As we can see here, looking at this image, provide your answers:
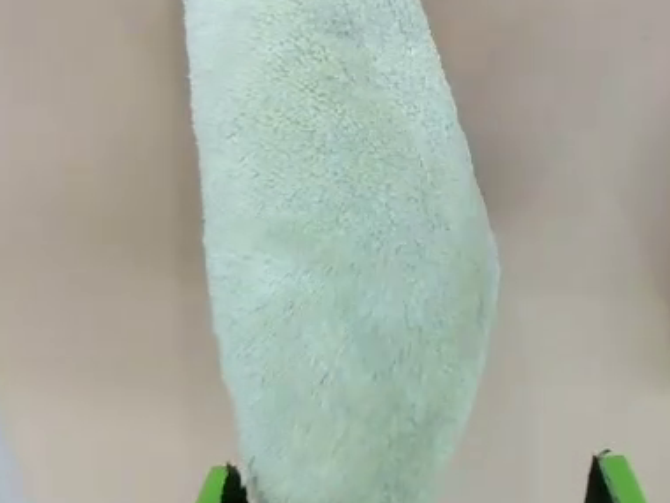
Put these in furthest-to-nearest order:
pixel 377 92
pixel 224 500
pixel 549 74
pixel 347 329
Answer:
pixel 549 74
pixel 377 92
pixel 347 329
pixel 224 500

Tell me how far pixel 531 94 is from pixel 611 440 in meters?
0.196

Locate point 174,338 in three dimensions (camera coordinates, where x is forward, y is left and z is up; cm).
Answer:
(31.5, 8.2, -4.3)

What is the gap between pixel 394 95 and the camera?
6.98 inches

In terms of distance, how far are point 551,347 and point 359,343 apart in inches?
7.15

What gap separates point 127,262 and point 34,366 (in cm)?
9.5

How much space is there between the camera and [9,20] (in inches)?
10.20

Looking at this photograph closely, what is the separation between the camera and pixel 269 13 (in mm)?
185

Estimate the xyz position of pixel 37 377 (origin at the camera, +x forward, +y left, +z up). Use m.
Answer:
(0.333, 0.171, -0.068)

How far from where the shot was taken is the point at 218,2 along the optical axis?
0.194 metres

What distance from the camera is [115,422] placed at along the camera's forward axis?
341 mm

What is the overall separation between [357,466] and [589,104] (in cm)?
19.0

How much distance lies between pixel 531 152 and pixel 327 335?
0.157 m

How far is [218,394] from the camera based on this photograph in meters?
0.326

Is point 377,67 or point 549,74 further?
point 549,74

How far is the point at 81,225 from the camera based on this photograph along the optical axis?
0.296 m

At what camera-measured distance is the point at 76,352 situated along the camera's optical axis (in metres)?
0.324

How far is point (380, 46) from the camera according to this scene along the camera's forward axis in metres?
0.184

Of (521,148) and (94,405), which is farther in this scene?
(94,405)

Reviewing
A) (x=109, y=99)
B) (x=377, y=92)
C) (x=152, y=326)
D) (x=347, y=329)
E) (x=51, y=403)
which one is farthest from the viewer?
(x=51, y=403)

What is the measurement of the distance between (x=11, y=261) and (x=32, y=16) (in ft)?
0.411

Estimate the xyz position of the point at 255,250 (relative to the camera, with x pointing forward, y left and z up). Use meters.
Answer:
(0.158, 0.020, 0.000)

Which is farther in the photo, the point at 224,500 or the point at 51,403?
the point at 51,403
